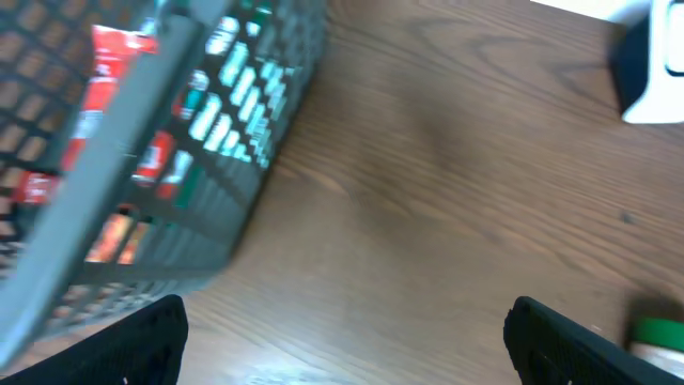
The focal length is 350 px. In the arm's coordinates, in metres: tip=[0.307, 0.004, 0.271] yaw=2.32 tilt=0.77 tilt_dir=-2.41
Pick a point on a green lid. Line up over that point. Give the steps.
Green lid: pixel (656, 332)
Where the gripper would land: (336, 307)
Offset right in the image ≈ 0.296 m
Offset up in the image ≈ -0.018 m
Image right, in the arm's axes = (cos(yaw), sin(yaw)) = (cos(2.32), sin(2.32)) = (-0.681, 0.732)
Image up, in the arm's axes = (-sin(yaw), cos(yaw)) = (-0.732, -0.681)
Move = offset right × image right + offset up × image up = 0.296 × (-0.681, 0.732) + (-0.018) × (-0.732, -0.681) = (-0.188, 0.229) m
New position = tip + move = (0.307, 0.004) + (-0.188, 0.229) = (0.119, 0.233) m
Distance to move = √((-0.188)² + 0.229²) = 0.296 m
Lined up already (within 0.02 m)? 0.296 ≥ 0.02, so no
